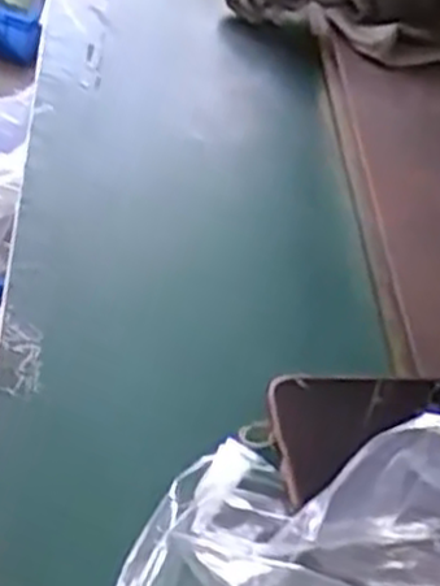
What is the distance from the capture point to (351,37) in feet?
2.14

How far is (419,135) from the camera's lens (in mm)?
588

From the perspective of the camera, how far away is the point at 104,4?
2.237 feet

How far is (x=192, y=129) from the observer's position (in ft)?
1.89

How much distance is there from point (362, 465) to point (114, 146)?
31.6 centimetres

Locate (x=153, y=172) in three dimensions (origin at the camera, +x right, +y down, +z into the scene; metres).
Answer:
(-0.040, -0.071, 0.550)

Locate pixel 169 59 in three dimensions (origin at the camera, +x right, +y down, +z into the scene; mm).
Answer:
(-35, -153, 625)

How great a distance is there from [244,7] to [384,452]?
49.7 centimetres

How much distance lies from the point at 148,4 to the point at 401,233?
0.914 feet

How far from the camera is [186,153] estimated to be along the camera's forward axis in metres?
0.56

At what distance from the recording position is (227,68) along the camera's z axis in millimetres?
639

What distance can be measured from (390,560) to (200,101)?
34.2cm

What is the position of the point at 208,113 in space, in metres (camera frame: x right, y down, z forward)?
(-0.008, -0.110, 0.587)

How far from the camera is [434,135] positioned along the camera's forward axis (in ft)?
1.93

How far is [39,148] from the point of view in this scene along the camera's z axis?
1.782ft

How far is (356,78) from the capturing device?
62.2 cm
